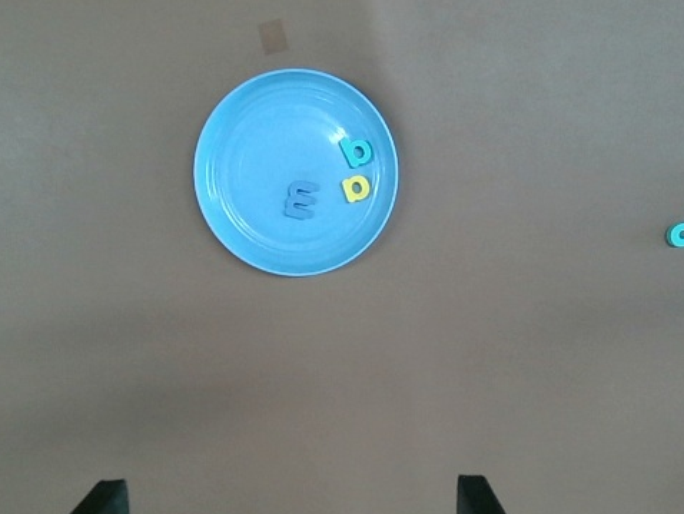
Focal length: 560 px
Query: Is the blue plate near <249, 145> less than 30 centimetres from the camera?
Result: no
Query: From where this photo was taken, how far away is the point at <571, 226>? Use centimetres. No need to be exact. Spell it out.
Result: fifty-eight centimetres
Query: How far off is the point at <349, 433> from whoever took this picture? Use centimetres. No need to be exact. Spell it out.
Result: sixty-one centimetres
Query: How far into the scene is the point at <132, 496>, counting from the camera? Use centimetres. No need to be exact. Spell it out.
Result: sixty-one centimetres
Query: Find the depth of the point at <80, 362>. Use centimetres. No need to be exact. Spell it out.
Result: fifty-eight centimetres
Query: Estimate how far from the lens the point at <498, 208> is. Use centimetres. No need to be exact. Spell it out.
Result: fifty-eight centimetres
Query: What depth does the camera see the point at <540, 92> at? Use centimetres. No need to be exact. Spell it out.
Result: fifty-six centimetres
